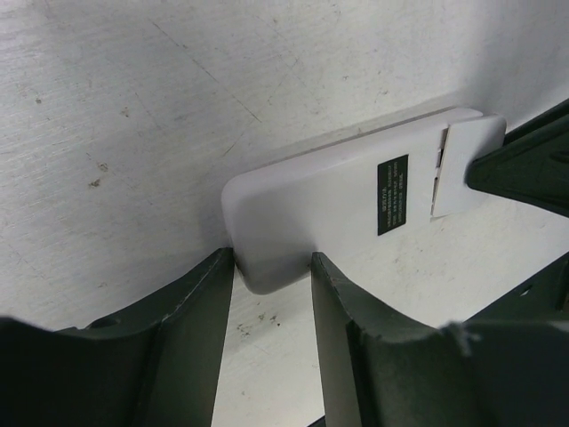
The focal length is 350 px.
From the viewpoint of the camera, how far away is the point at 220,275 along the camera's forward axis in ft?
0.40

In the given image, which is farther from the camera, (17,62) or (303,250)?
(303,250)

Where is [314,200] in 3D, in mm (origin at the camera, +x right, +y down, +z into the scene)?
(13, -7, 140)

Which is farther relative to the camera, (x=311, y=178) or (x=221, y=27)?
(x=311, y=178)

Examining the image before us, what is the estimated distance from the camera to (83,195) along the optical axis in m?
0.12

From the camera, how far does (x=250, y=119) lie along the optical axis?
13.1 centimetres

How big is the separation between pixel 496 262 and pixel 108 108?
281 millimetres

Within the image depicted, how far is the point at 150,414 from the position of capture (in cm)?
6.7

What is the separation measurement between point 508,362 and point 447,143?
14.5cm

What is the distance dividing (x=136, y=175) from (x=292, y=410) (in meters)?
0.18

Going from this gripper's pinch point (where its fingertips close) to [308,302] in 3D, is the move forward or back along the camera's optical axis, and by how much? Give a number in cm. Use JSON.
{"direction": "forward", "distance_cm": 3.9}

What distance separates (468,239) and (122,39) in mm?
229

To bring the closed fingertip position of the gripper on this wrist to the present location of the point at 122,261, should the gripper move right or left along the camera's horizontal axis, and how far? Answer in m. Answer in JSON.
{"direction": "left", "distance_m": 0.055}

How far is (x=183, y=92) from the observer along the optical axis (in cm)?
11.6

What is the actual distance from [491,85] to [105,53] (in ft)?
0.60

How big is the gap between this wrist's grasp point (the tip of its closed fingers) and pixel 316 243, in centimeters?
2.1

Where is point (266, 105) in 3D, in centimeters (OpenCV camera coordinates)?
(-0.6, -4.2, 13.2)

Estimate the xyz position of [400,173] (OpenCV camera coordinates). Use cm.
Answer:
(5.2, -1.9, 15.5)

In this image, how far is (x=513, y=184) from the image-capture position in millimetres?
155

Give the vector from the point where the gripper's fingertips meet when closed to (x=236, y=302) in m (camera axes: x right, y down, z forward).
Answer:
(-0.017, 0.023, 0.016)

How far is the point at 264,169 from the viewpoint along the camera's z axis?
13.7 centimetres

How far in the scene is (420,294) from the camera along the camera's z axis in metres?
0.24

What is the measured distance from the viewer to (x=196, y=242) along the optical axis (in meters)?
0.14

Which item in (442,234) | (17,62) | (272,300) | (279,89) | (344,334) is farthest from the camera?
(442,234)

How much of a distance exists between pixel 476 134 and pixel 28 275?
190 millimetres

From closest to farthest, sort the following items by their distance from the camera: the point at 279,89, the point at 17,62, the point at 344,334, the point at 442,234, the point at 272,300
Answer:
1. the point at 344,334
2. the point at 17,62
3. the point at 279,89
4. the point at 272,300
5. the point at 442,234

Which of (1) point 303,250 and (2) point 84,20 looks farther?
(1) point 303,250
